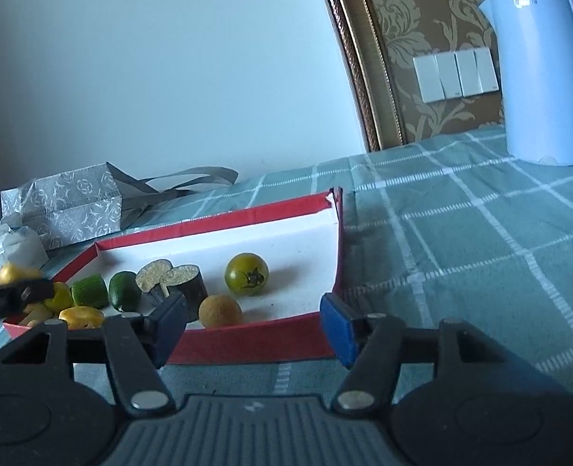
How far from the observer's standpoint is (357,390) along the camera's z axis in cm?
6.3

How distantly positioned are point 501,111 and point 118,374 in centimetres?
77.1

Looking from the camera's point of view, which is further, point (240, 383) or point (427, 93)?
point (427, 93)

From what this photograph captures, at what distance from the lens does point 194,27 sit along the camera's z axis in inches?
26.06

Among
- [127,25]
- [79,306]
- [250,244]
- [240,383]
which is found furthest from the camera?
[127,25]

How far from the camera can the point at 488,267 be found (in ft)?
0.743

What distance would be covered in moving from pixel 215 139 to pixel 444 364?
763 millimetres

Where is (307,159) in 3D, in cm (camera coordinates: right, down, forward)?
(4.6, -16.1, 76.7)

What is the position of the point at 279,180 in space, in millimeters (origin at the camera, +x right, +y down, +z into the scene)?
(-11, -84, 563)

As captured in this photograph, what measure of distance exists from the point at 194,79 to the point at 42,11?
0.527 metres

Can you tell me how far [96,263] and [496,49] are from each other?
0.799 m

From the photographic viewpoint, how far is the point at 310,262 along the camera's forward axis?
0.995ft

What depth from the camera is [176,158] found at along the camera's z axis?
31.19 inches

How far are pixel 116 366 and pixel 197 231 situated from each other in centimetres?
33.2

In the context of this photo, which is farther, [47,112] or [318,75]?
[47,112]

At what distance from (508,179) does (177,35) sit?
2.318ft

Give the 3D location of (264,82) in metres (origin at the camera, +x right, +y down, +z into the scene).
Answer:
(-0.043, -0.320, 0.705)

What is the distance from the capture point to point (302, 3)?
2.045 feet

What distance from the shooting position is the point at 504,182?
337 mm

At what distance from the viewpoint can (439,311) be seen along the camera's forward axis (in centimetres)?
20.5

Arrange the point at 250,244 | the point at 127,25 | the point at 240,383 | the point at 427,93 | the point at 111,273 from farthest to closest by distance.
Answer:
the point at 127,25 > the point at 427,93 > the point at 111,273 > the point at 250,244 > the point at 240,383

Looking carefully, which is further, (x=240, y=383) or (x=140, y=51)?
(x=140, y=51)

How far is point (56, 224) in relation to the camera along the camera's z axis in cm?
52.6
